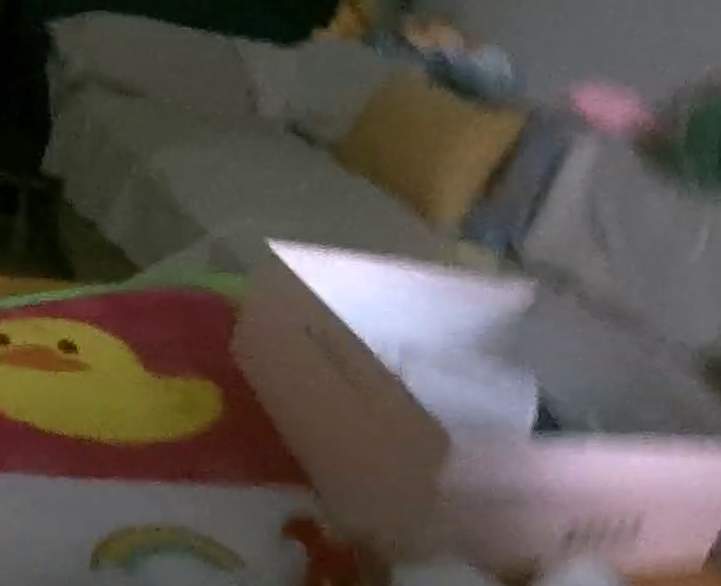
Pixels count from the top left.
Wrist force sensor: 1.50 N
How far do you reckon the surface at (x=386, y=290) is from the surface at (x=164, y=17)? 198.5 cm
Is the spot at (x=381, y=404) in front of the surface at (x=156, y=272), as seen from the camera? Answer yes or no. Yes
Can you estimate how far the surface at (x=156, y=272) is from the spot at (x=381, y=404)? 85.4 cm
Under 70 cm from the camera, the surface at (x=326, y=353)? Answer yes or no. Yes
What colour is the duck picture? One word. Yellow
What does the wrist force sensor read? 1.50 N
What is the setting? It looks like a living room with a grey sofa that has cushions on it.
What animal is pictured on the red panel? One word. Duck
